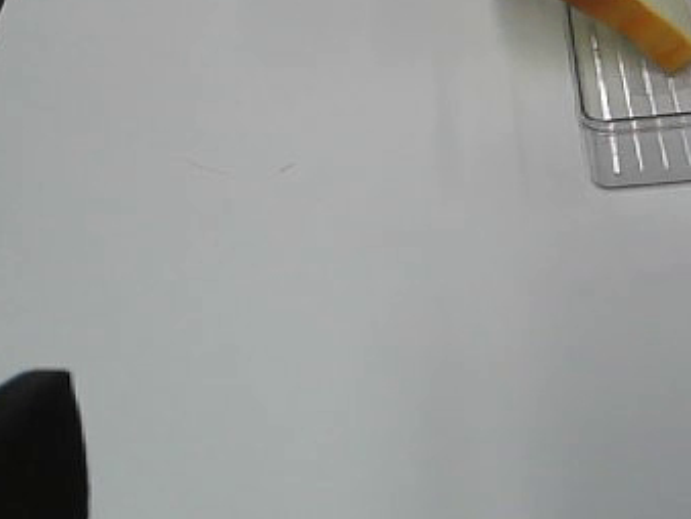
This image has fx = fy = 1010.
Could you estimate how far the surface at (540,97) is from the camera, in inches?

18.7 inches

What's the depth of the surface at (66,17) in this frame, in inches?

22.3 inches

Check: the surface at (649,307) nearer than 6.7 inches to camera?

No

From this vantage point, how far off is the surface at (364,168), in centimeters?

46.8 centimeters

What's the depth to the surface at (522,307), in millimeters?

409 millimeters

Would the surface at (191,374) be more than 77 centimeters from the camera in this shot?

No

